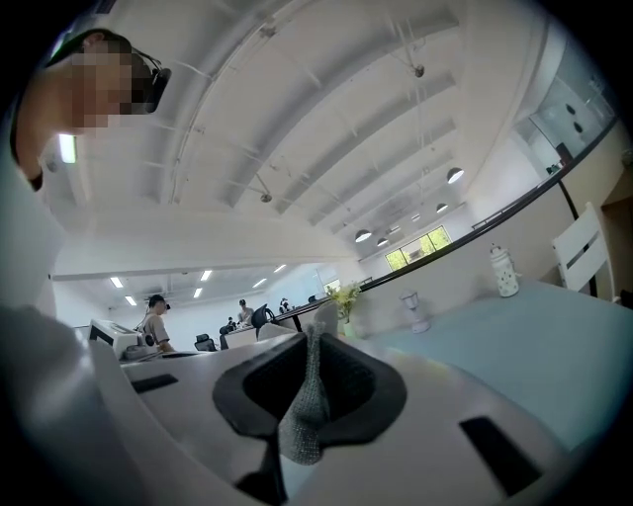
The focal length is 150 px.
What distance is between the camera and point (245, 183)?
101.31 inches

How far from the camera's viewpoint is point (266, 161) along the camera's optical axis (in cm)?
226.7

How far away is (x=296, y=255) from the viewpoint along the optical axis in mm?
4075

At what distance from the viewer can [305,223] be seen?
5058 millimetres

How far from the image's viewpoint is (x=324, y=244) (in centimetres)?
531.0

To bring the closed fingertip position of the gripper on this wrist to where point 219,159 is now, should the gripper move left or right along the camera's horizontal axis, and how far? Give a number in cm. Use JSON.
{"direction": "left", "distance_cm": 164.6}

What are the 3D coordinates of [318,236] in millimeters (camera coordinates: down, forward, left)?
(-747, 5313, -113)

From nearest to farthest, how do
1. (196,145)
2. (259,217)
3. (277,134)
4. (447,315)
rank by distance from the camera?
(447,315)
(196,145)
(277,134)
(259,217)

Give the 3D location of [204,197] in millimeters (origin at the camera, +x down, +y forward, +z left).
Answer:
(-1242, 2529, 2289)

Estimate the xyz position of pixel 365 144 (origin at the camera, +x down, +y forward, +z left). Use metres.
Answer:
(-2.647, 2.919, -1.163)

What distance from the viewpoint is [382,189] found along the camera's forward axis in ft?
15.255

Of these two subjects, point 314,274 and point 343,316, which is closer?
point 343,316

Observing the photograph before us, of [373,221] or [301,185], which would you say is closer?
[301,185]

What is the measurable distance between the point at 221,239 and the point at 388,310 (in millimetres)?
3085

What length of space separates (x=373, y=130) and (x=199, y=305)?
7366mm

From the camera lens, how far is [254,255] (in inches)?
122.78

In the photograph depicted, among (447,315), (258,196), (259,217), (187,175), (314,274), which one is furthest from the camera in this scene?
(314,274)

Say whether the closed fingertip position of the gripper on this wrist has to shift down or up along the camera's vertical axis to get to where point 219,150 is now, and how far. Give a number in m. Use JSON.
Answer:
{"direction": "up", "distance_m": 1.807}

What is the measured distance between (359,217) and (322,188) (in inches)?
88.58

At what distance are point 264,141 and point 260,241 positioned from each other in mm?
2110

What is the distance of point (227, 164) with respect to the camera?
7.219ft

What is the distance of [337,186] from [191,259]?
4003 mm

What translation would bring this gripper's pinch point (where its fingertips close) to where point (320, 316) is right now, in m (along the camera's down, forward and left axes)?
(-0.005, 0.011, -0.011)

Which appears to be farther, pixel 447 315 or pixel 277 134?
pixel 277 134

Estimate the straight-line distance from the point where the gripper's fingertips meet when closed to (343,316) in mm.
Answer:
652

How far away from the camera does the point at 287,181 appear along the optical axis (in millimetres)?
3245

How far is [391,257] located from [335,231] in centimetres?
246.6
